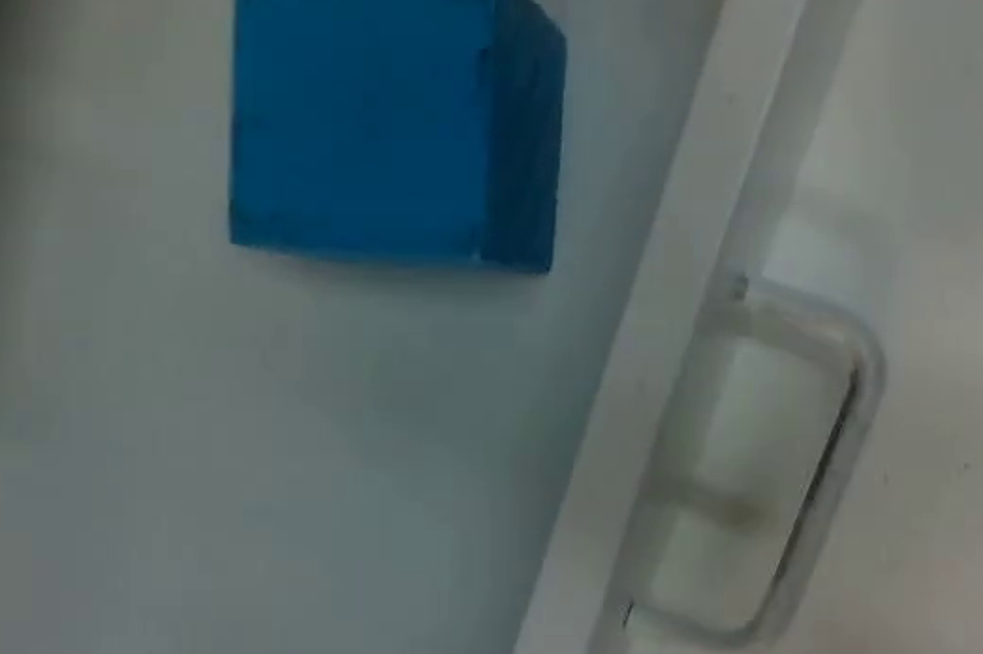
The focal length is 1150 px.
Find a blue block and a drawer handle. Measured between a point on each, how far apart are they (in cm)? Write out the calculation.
Blue block: pixel (397, 111), depth ≈ 20.6 cm
Drawer handle: pixel (803, 326), depth ≈ 23.5 cm
Gap across the image ≈ 8.7 cm
Depth gap = 23.5 - 20.6 = 2.9 cm
Total distance = sqrt(gap across the image^2 + depth gap^2) = sqrt(8.7^2 + 2.9^2) = 9.2 cm
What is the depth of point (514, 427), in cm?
26.2
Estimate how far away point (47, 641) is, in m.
0.30
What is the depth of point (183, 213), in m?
0.28
